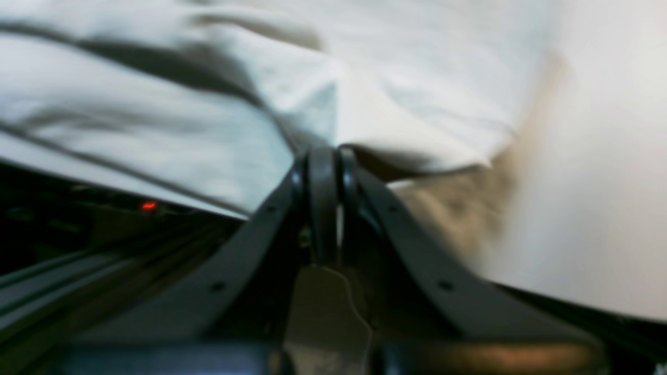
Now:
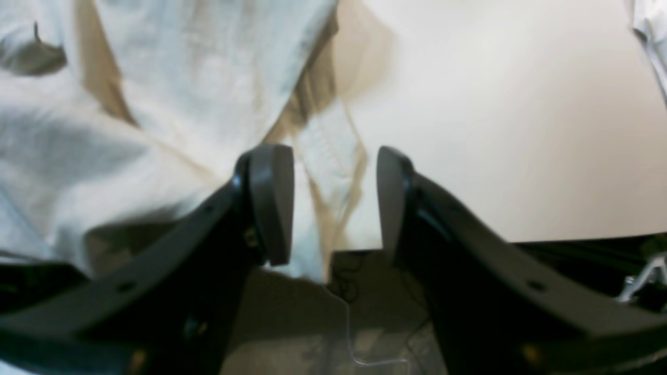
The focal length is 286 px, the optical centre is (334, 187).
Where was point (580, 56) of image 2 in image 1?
out of view
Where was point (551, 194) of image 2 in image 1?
[657, 279]
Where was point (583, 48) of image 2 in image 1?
out of view
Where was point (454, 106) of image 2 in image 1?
[593, 179]
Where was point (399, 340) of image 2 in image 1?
out of view
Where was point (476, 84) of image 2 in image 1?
[615, 164]
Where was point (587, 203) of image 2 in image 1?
out of view
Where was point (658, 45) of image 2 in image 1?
out of view
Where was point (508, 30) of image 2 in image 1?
[652, 125]
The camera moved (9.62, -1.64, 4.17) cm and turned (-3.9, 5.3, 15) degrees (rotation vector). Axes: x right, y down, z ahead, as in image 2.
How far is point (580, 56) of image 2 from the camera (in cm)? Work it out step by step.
Same point in image 1: out of view, so can't triangulate
Estimated depth ≈ 25.3 cm
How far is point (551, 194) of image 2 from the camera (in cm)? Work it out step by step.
Same point in image 1: (657, 279)
Lens distortion: too large to triangulate
Estimated depth ≈ 24.9 cm
